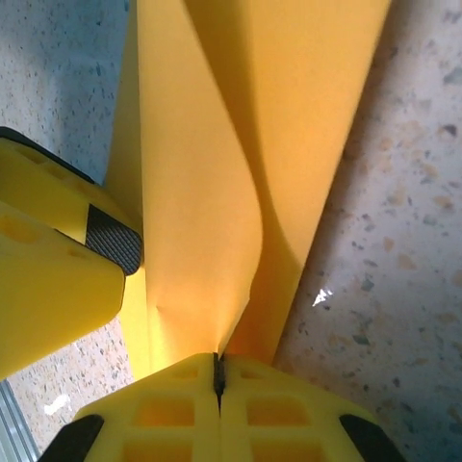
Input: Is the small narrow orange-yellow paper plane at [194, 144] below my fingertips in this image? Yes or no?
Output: No
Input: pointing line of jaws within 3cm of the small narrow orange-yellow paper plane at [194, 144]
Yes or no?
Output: No
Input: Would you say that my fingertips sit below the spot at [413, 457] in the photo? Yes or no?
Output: No
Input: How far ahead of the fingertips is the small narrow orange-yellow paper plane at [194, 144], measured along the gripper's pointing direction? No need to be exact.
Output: About 2cm
